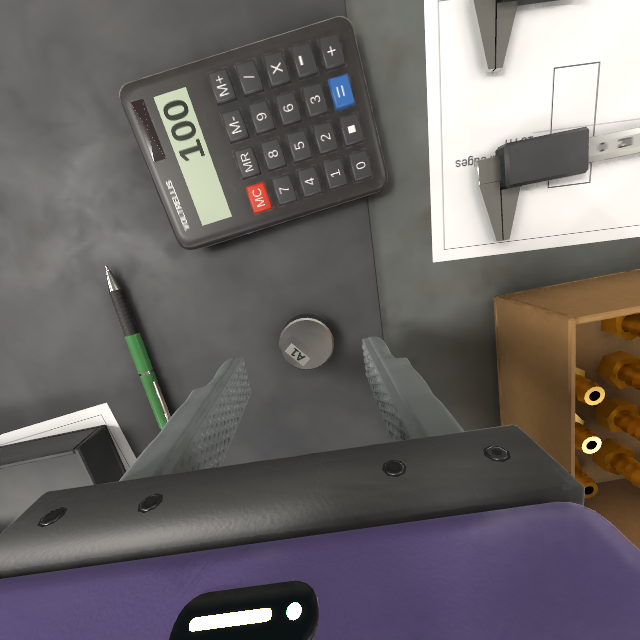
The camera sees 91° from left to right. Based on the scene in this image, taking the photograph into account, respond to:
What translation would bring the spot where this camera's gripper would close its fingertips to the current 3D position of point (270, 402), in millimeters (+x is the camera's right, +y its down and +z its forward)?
(-32, 40, 72)

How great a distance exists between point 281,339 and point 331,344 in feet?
0.119

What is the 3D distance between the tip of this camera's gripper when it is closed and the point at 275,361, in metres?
0.069

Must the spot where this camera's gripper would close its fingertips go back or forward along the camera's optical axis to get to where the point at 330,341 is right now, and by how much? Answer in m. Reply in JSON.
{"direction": "forward", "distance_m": 0.044}

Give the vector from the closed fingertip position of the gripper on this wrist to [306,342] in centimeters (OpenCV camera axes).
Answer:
(-0.1, -1.1, 4.3)

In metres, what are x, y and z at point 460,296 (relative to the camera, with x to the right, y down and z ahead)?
(0.108, -0.018, 0.240)

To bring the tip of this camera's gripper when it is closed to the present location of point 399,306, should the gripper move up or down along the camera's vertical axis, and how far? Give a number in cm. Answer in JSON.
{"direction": "up", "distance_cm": 3.8}

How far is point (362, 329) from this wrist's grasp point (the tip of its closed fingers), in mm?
74

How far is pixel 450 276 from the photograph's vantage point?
236 millimetres

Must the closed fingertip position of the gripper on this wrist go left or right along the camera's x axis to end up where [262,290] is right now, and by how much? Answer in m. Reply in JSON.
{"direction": "left", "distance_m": 0.034}

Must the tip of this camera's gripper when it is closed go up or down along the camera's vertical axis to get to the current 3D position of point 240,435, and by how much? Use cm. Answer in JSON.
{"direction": "down", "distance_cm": 6.9}

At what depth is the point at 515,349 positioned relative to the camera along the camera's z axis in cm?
22.4

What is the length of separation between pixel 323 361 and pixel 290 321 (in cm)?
3.8

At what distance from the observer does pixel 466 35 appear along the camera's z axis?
199 mm

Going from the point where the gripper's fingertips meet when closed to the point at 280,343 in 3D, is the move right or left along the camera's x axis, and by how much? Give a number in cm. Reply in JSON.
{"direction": "left", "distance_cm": 2.0}

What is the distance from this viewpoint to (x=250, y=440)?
0.866 ft

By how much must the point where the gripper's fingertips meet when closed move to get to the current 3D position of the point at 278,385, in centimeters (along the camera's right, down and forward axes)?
(-2.5, 2.5, 6.9)

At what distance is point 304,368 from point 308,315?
1.55 inches

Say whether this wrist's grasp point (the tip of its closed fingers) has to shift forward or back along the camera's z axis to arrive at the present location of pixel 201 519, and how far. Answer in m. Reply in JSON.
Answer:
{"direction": "back", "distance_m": 0.125}

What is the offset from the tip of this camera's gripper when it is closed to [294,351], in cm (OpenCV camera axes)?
(-1.0, -0.4, 4.5)
